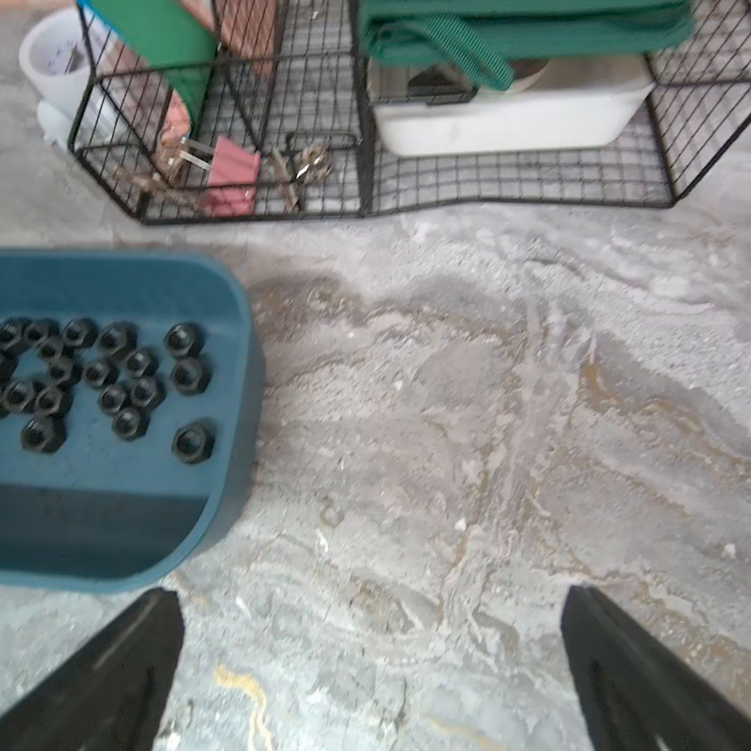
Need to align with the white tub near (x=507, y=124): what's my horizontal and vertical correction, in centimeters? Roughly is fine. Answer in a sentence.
I'd say 9 cm right and 10 cm up.
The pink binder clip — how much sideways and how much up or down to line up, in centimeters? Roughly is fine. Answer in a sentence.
Go 11 cm left and 7 cm up.
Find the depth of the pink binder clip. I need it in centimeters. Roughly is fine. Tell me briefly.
32 cm from the camera.
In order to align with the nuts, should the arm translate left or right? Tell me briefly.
Left, judging by the image.
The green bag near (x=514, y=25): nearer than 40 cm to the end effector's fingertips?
yep
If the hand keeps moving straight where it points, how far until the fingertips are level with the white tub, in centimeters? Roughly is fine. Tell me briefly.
Close to 26 cm.
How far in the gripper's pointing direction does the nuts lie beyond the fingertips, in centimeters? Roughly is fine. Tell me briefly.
19 cm along the approach axis.
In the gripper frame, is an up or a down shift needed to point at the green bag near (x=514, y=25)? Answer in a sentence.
Move up.
